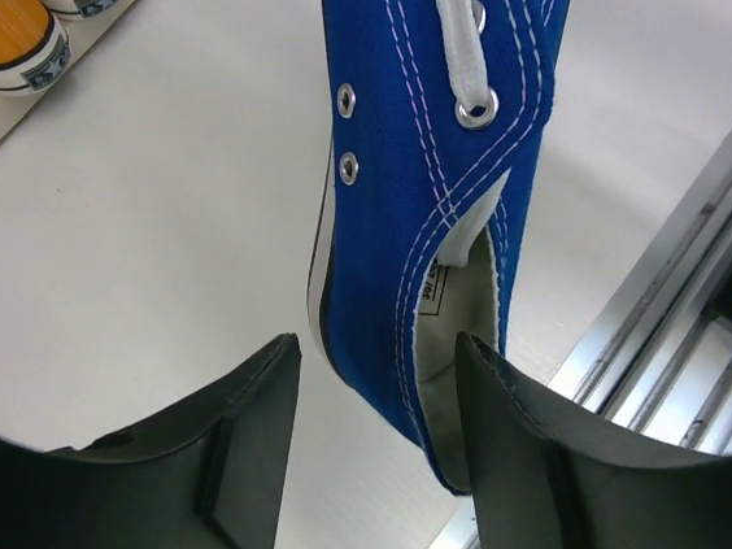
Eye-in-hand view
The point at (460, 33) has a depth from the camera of 4.2 inches.
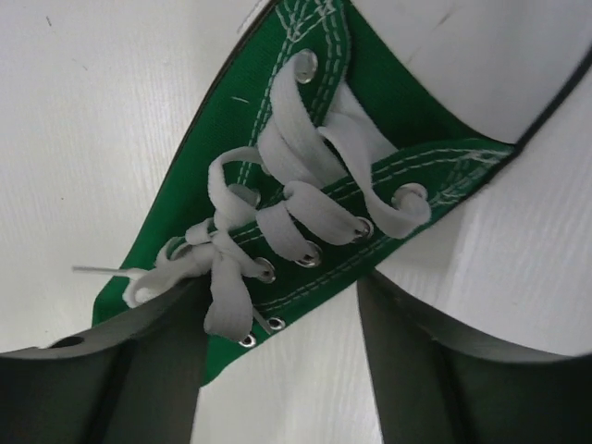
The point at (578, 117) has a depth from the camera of 4.7 inches.
